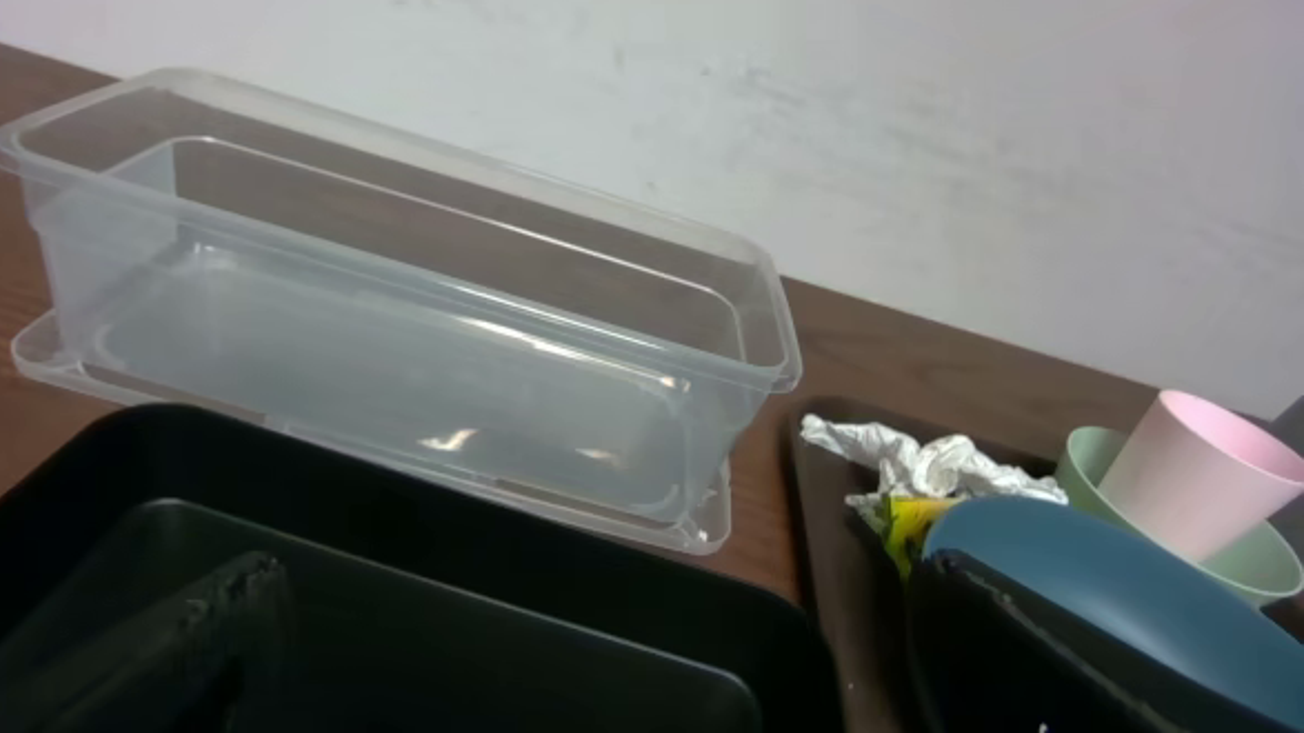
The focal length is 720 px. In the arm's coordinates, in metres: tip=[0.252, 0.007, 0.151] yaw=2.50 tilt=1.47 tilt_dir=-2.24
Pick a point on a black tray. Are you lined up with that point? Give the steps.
Black tray: at (487, 620)
Going straight down, the gripper lands: below the image
Offset right in the image: about 0.006 m
Offset up in the image: about 0.109 m
Image right, in the arm's axes = (cos(yaw), sin(yaw)) = (cos(2.50), sin(2.50)) = (-0.801, 0.598)
Image up, in the arm's axes = (-sin(yaw), cos(yaw)) = (-0.598, -0.801)
Move = offset right * image right + offset up * image up = 0.006 * (-0.801, 0.598) + 0.109 * (-0.598, -0.801) = (-0.070, -0.084) m
New position = tip + move = (0.252, 0.007) + (-0.070, -0.084) = (0.182, -0.077) m
Distance to move = sqrt((-0.070)^2 + (-0.084)^2) = 0.109 m
Lined up (within 0.02 m)? 0.109 >= 0.02, so no
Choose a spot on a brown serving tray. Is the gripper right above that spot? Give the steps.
Brown serving tray: at (851, 589)
Going straight down, the gripper lands: below the image
Offset right in the image: about 0.171 m
Offset up in the image: about 0.159 m
Image right, in the arm's axes = (cos(yaw), sin(yaw)) = (cos(2.50), sin(2.50)) = (-0.801, 0.598)
Image up, in the arm's axes = (-sin(yaw), cos(yaw)) = (-0.598, -0.801)
Move = offset right * image right + offset up * image up = 0.171 * (-0.801, 0.598) + 0.159 * (-0.598, -0.801) = (-0.232, -0.025) m
New position = tip + move = (0.252, 0.007) + (-0.232, -0.025) = (0.020, -0.018) m
Distance to move = sqrt((-0.232)^2 + (-0.025)^2) = 0.233 m
Lined up (within 0.02 m)? 0.233 >= 0.02, so no
